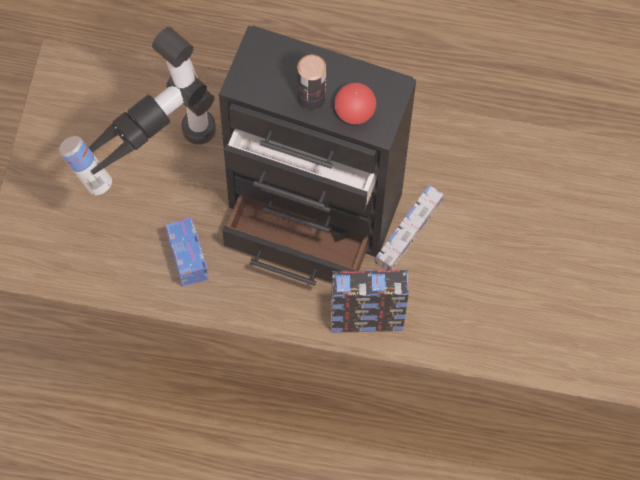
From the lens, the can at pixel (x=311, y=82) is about 3.36 metres away.
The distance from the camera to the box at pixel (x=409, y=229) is 3.92 metres.
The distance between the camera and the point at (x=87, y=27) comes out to 5.11 metres.
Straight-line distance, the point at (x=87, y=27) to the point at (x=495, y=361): 1.83 metres.
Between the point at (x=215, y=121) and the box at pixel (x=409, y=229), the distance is 0.51 metres.
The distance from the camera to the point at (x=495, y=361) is 3.86 metres.
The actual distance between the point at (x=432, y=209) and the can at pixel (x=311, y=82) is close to 0.67 metres.
